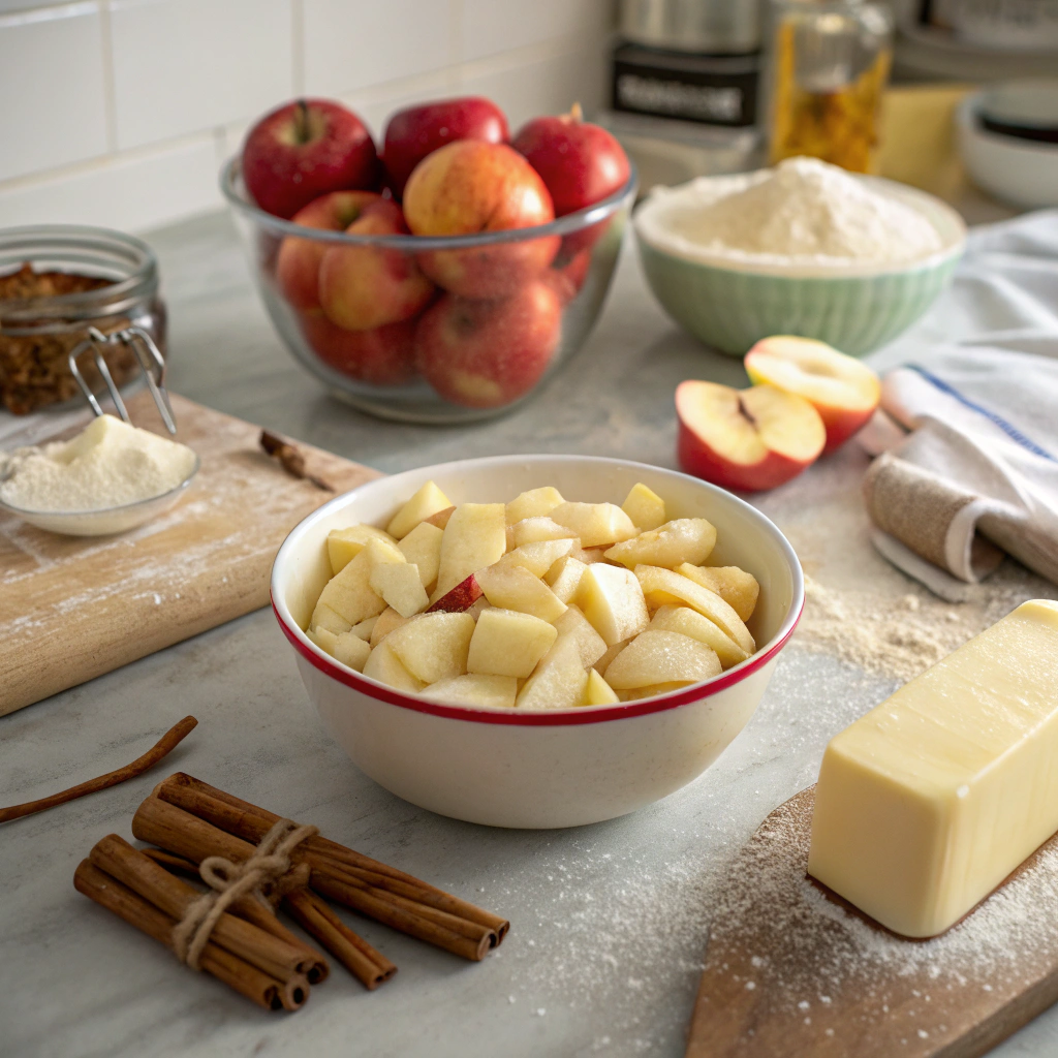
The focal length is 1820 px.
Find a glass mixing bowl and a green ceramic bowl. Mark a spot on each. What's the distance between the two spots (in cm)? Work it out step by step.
Glass mixing bowl: at (434, 323), depth ≈ 86.0 cm
Green ceramic bowl: at (803, 292), depth ≈ 93.3 cm
Offset across the image ≈ 18.8 cm
Depth offset = 93.3 - 86.0 = 7.3 cm
Straight-line distance = √(offset across the image² + depth offset²) = √(18.8² + 7.3²) = 20.2 cm
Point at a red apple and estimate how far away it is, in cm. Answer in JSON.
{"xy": [477, 210], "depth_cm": 83.3}
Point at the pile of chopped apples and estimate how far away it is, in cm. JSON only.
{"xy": [533, 602], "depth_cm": 64.1}
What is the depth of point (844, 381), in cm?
89.3
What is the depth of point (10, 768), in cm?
67.1
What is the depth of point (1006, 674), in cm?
63.6
